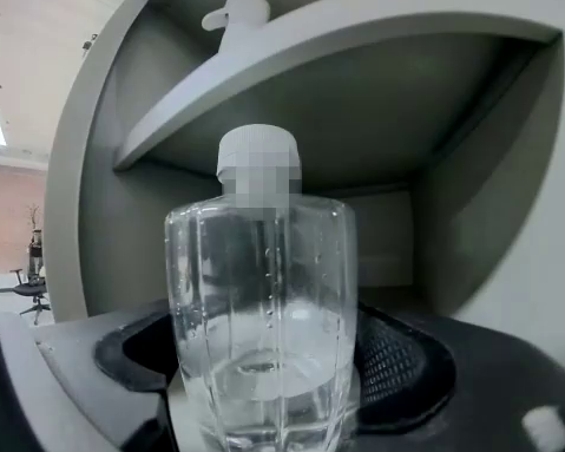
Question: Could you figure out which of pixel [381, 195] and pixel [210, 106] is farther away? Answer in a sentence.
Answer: Comparing how far pixel [381, 195] and pixel [210, 106] are from the camera, the farther is pixel [381, 195].

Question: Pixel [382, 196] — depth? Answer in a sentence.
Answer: The distance between the lens and pixel [382, 196] is 0.327m.

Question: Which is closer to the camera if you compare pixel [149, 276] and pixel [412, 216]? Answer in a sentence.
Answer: In the depth comparison of pixel [149, 276] and pixel [412, 216], the closer one is pixel [149, 276].

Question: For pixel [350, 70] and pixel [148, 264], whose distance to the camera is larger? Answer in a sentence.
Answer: Given pixel [350, 70] and pixel [148, 264], the farther one from the lens is pixel [148, 264].

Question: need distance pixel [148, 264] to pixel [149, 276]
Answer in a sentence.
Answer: The distance of pixel [148, 264] from pixel [149, 276] is about 0.012m.

